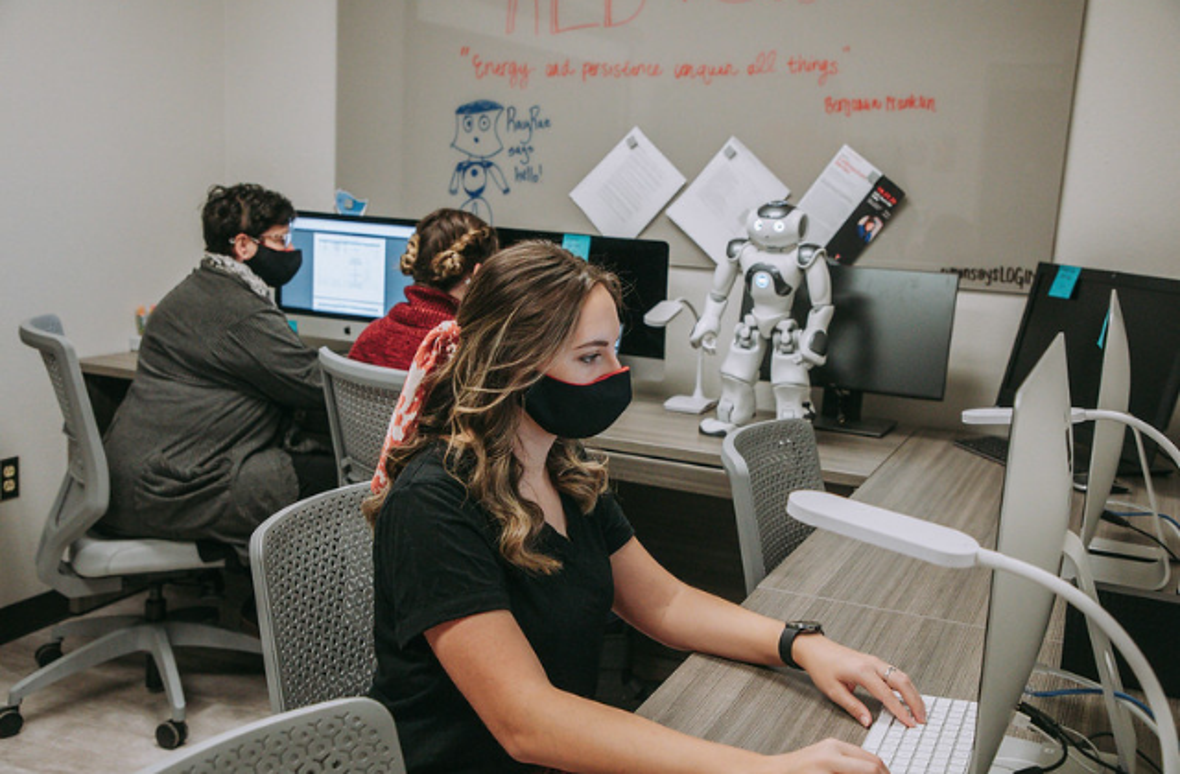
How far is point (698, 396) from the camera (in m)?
2.594
